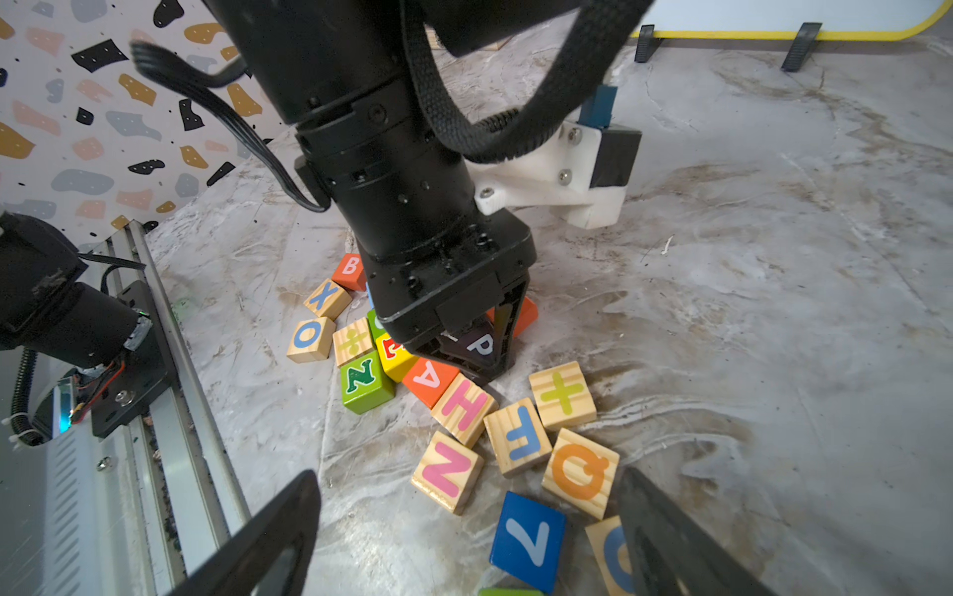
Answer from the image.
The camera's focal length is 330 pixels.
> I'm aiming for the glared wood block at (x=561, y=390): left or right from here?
Confirmed: right.
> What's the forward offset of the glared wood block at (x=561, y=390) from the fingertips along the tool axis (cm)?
8.4 cm more.
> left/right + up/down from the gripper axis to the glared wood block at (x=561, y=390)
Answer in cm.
Shift 5.1 cm right and 4.1 cm down.
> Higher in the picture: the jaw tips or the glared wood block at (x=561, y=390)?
In the picture, the glared wood block at (x=561, y=390) appears higher than the jaw tips.
